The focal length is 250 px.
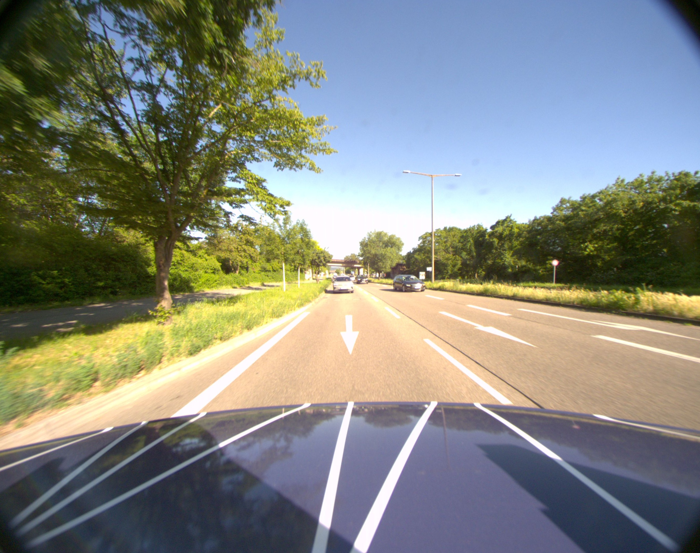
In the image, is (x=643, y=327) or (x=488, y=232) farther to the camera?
(x=488, y=232)

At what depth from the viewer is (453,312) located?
1238 cm

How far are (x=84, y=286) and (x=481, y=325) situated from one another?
59.7ft

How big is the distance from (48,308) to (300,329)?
11339 mm

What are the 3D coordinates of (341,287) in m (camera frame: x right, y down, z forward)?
(-0.85, 0.70, 21.63)

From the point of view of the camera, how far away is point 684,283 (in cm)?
2049

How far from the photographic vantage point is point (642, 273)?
78.0 feet

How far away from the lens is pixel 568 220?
28993 mm

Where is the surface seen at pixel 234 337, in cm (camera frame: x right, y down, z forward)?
(-281, 140, 590)

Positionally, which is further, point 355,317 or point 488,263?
point 488,263

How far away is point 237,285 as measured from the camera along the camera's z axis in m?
27.8

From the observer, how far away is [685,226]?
2110 centimetres

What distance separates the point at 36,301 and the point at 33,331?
17.6ft

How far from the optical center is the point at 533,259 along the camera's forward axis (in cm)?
3247

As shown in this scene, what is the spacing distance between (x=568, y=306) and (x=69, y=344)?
1635cm

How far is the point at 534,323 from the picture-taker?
9.25 m

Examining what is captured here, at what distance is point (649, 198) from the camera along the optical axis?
77.2 feet

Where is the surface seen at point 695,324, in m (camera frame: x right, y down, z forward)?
(9.35, 1.24, 6.68)

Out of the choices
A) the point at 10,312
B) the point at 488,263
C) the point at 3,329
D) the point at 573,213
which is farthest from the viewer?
the point at 488,263

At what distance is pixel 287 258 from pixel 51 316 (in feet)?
43.0

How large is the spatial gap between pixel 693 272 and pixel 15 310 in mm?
43326

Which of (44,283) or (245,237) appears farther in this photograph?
(245,237)

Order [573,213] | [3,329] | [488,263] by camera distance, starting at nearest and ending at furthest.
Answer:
1. [3,329]
2. [573,213]
3. [488,263]
